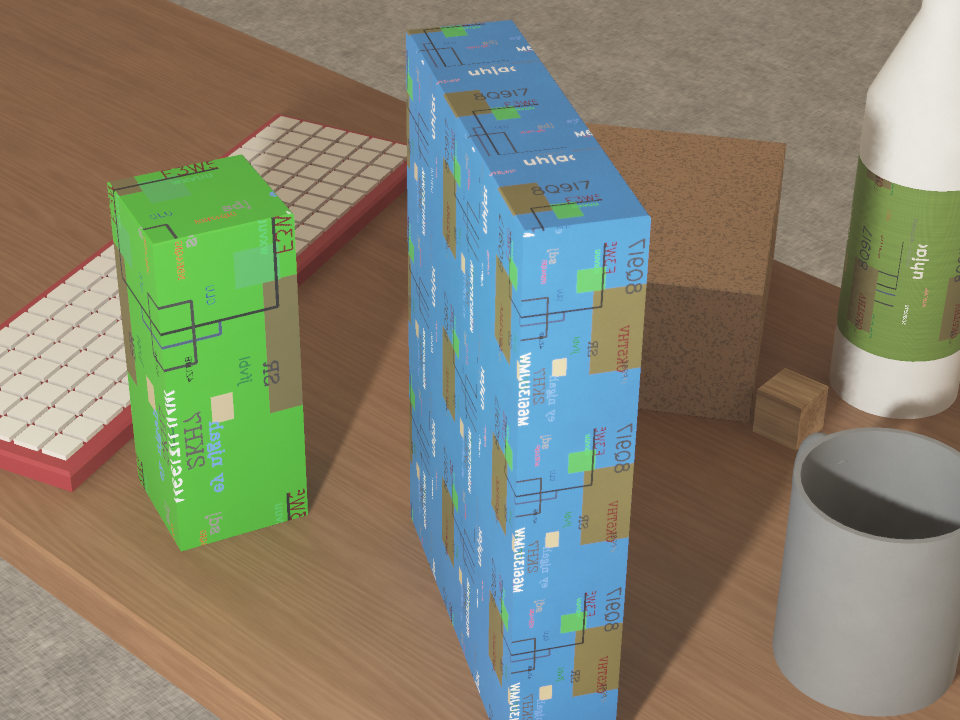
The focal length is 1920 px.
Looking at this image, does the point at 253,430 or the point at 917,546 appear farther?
the point at 253,430

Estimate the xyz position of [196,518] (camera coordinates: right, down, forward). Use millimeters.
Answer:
(-148, 83, 1001)

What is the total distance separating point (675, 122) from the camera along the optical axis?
10.385 ft

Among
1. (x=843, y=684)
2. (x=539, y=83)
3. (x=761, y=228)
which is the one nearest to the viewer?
(x=539, y=83)

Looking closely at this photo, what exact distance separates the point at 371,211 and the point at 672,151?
0.217 meters

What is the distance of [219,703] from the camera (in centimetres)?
93.8

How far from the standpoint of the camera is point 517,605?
82.6 cm

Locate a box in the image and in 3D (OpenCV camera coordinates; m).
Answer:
[521, 369], at (0.016, 0.004, 0.759)

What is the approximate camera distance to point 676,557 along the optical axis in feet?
3.311

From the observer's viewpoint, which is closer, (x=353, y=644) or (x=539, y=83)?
(x=539, y=83)

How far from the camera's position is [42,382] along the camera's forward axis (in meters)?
1.114

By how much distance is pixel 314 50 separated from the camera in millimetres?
3386

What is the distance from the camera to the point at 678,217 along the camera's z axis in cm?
113.6

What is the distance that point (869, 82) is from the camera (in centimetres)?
330.4

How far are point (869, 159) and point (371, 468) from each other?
12.73 inches

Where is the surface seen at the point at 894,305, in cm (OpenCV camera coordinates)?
(23.3, -3.1, 107.9)

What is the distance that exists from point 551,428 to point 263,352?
0.235 m

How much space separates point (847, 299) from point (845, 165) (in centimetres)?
199.2
